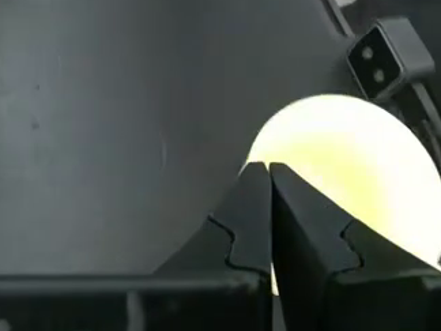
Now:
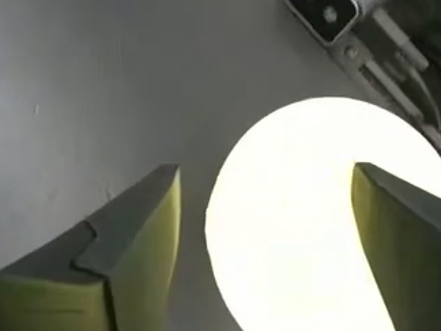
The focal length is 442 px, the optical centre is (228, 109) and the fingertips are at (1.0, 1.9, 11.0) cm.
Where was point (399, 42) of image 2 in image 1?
[429, 112]
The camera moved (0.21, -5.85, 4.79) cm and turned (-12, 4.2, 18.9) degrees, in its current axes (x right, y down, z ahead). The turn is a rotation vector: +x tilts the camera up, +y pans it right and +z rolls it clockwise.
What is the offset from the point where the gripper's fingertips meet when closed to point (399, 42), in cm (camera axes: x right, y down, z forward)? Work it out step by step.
In image 1: (429, 112)
Lens distortion: small
Corrected for the turn = (429, 112) rotated by (12, -4.2, -18.9) degrees = (373, -40)
Disparity in y = -40 − 42 = -82 px
Pixels from centre = -40 − 109 = -149 px
Depth = (focal length × move down − pixels from centre × move ahead) / disparity = (442 × (-5.85) − (-149) × 4.79) / (-82) = (-2585.7 − (-713.71)) / (-82) = -1871.99 / (-82) = 22.8 cm
Right of the camera = (x − centre x) × depth / focal length = (399 − 228) × 22.8 / 442 = 8.8 cm
Down from the camera = (y − centre y) × depth / focal length = (42 − 109) × 22.8 / 442 = -3.5 cm
From the fingertips = (right, down, depth) − fingertips = (8.8, -3.5, 22.8) − (1.0, 1.9, 11.0) = (7.8, -5.4, 11.8) cm
Between the fingers? no
